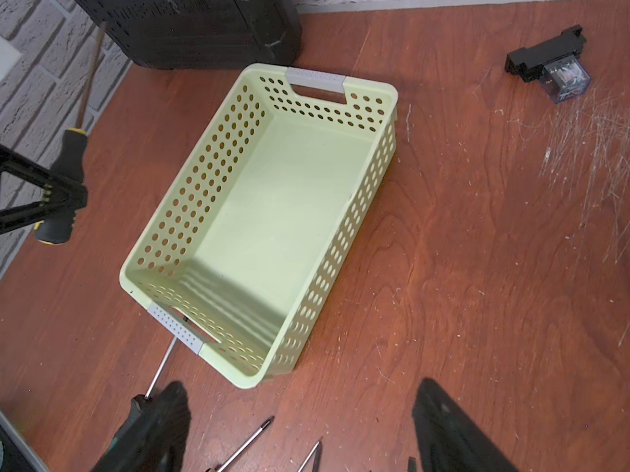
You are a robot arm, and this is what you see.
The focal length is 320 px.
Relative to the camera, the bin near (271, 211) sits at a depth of 421 millimeters.
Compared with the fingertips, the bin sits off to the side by 34 millimeters left.
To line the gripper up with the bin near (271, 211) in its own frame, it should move 34 millimeters left and 100 millimeters down.
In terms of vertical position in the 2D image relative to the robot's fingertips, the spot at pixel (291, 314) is further up.
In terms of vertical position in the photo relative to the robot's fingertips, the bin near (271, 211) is further up.
